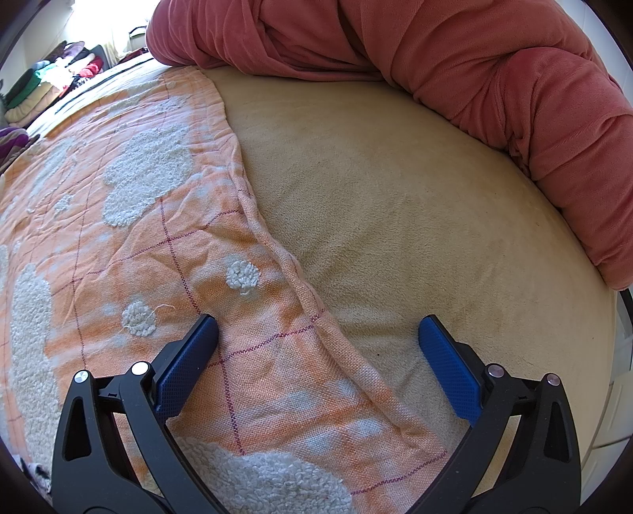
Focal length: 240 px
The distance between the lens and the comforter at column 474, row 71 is 16 cm.
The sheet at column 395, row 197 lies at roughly 14 cm from the camera.
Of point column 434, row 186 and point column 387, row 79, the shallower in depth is point column 434, row 186.
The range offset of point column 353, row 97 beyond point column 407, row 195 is 10 cm.
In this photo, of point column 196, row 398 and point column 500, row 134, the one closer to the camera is point column 196, row 398.
